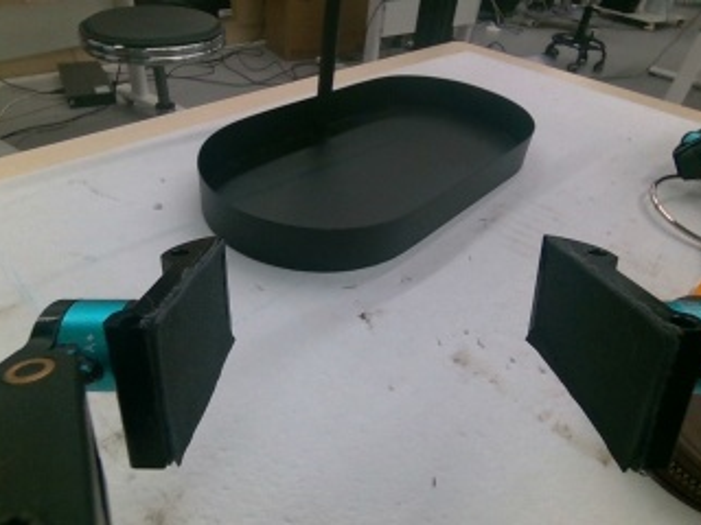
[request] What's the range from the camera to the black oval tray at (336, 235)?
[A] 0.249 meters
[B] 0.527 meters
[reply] [A] 0.249 meters
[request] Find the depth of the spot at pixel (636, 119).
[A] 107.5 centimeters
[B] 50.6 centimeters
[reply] [B] 50.6 centimeters
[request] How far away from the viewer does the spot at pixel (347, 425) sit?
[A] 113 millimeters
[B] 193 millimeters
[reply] [B] 193 millimeters
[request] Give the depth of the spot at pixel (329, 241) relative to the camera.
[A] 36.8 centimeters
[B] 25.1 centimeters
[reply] [B] 25.1 centimeters
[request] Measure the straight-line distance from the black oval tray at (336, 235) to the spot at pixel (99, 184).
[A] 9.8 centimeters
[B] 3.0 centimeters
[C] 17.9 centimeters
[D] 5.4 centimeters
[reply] [C] 17.9 centimeters
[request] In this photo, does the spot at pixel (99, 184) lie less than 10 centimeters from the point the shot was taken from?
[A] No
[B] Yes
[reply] [A] No
